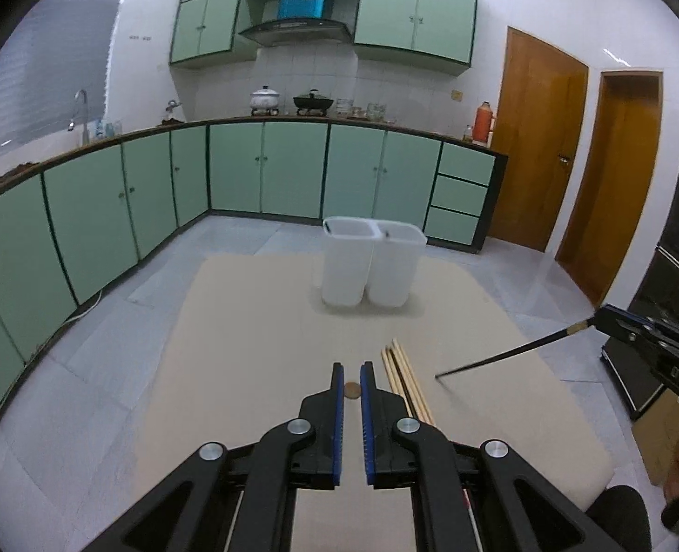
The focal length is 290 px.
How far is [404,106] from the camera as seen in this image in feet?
6.559

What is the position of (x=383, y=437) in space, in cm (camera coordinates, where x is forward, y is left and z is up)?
(7.9, -1.4, -5.1)

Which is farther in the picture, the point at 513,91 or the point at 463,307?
the point at 513,91

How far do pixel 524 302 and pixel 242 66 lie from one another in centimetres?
292.8

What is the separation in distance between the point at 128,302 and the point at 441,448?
153.7 cm

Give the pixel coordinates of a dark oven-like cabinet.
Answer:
(677,278)

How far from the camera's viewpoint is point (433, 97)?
190.9 centimetres

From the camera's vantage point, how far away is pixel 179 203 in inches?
68.20

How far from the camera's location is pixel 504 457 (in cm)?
5.9

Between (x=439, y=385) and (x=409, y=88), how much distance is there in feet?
7.672

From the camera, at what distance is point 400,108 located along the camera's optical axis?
2.010m

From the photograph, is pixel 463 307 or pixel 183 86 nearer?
pixel 463 307

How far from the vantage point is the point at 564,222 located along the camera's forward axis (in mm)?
2073

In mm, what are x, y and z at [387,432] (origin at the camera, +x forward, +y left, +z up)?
(81, -15, -50)

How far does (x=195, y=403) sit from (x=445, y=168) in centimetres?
188.5

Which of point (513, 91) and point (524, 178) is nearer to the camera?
point (513, 91)

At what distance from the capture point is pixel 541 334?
1.230m

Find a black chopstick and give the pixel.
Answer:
(505, 355)

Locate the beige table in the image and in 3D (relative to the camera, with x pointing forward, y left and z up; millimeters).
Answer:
(258, 334), at (381, 112, -80)

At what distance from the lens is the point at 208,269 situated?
1.670 feet
